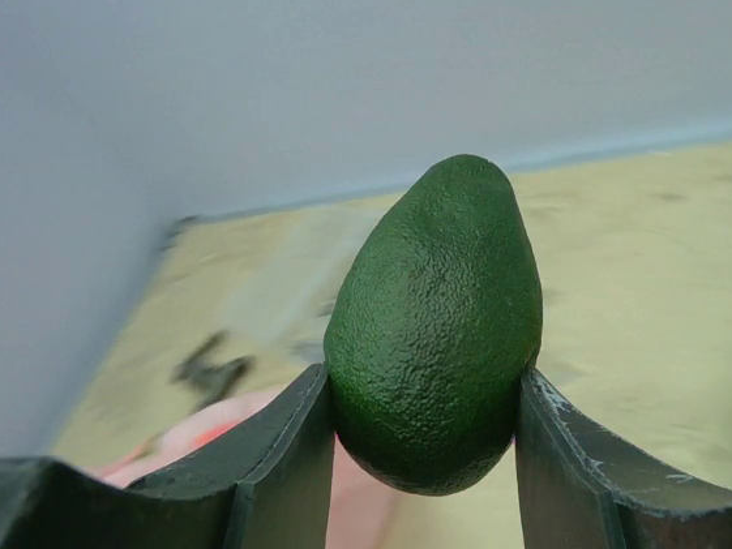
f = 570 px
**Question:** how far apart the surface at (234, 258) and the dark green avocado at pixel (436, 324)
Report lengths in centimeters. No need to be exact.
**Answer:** 72

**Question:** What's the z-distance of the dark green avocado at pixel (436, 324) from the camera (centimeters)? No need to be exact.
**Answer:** 12

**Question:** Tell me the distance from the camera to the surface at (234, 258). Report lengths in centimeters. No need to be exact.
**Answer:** 81

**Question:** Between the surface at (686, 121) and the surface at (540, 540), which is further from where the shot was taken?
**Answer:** surface at (686, 121)

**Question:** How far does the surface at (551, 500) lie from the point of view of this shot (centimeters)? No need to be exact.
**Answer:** 9

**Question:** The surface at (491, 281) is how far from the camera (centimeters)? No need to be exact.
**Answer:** 13

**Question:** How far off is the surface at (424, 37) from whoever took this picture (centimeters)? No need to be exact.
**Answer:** 60

